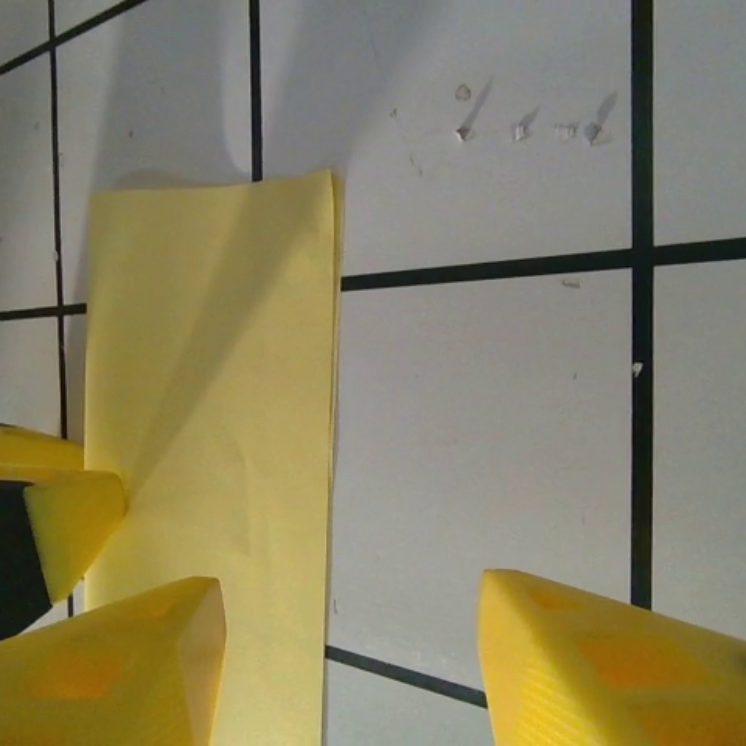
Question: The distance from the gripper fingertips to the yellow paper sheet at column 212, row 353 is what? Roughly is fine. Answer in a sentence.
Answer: Measured from the fingertips, the yellow paper sheet at column 212, row 353 is 11 centimeters away.

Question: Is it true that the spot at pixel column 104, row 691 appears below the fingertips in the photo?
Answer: Yes.

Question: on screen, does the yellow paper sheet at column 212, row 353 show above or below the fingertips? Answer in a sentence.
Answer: The yellow paper sheet at column 212, row 353 appears above the fingertips in the photo.

